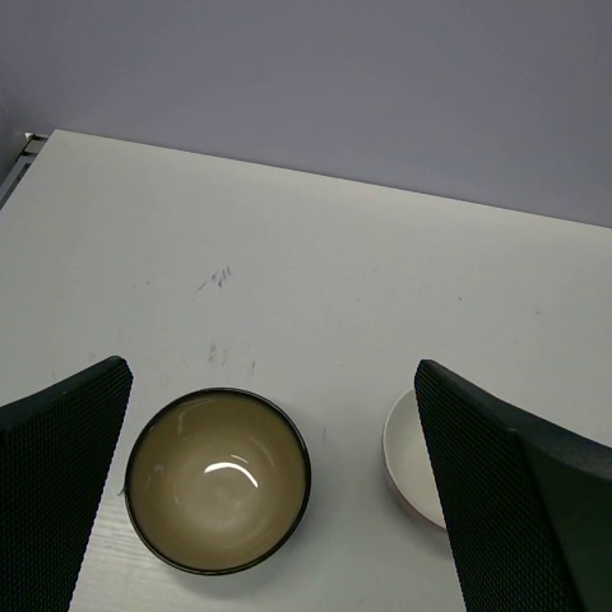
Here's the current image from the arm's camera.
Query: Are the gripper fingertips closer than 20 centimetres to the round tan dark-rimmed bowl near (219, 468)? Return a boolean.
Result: false
